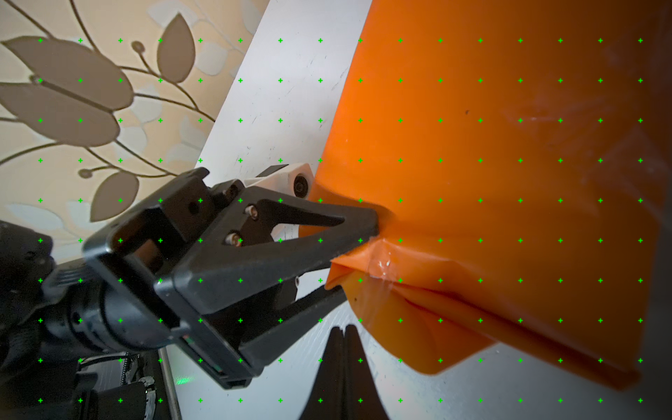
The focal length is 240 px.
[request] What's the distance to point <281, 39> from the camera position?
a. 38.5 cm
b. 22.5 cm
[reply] a
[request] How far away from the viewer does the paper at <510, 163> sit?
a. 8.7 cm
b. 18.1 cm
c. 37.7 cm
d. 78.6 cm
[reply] a
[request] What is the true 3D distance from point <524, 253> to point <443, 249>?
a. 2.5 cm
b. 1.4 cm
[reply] a
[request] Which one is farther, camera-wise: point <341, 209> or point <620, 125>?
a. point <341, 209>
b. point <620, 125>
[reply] a
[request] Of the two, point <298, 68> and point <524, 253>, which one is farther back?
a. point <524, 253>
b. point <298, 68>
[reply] b
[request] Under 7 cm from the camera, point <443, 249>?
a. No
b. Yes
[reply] a
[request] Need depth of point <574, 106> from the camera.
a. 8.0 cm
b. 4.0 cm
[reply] a
